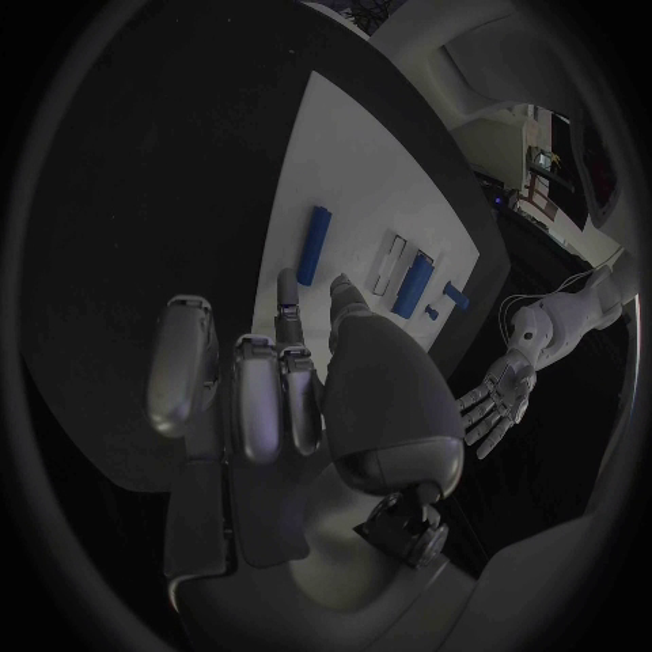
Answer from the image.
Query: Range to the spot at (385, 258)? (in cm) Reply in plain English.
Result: Along the camera's viewing axis, the spot at (385, 258) is 19.1 cm out.
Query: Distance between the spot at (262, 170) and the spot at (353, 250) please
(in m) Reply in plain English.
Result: The Euclidean distance from the spot at (262, 170) to the spot at (353, 250) measures 0.102 m.
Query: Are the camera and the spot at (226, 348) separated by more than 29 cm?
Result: nope
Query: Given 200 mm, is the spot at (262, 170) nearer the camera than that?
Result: yep
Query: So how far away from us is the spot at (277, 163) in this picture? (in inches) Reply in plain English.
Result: The camera is separated from the spot at (277, 163) by 4.3 in.
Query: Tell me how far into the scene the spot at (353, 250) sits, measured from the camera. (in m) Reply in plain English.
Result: The distance from the camera to the spot at (353, 250) is 0.172 m.
